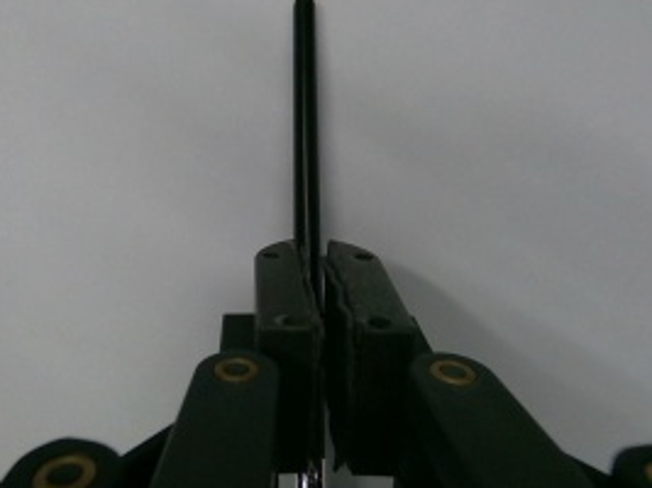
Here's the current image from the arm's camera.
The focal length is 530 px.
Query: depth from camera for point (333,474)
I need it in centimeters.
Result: ~9.1 centimeters
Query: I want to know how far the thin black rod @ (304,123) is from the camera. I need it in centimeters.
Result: ~13.0 centimeters
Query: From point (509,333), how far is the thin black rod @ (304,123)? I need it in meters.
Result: ~0.066 meters
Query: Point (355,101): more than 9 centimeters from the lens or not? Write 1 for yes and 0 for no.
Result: 1
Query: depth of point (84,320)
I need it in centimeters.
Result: ~11.7 centimeters
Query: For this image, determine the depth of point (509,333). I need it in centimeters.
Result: ~11.7 centimeters
